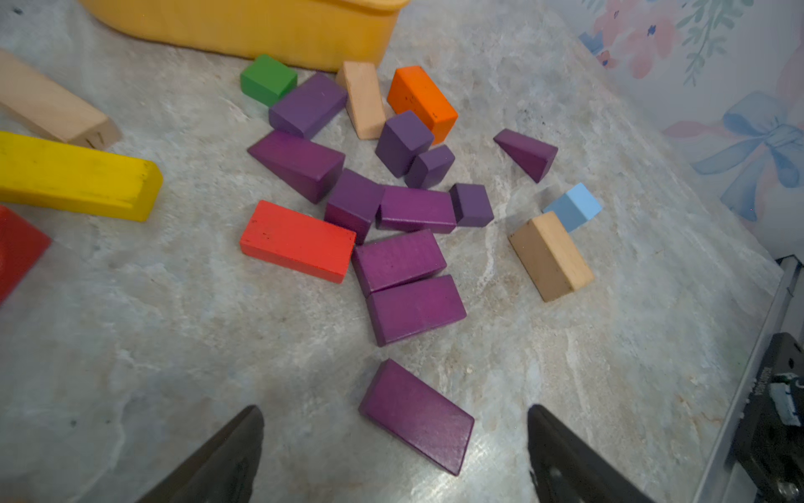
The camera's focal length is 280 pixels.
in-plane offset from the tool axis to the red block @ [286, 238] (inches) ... left 2.5; up 0.9
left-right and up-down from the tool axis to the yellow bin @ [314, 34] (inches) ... left 2.4; up 5.2
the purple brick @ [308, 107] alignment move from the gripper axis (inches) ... left 2.6; up 3.4
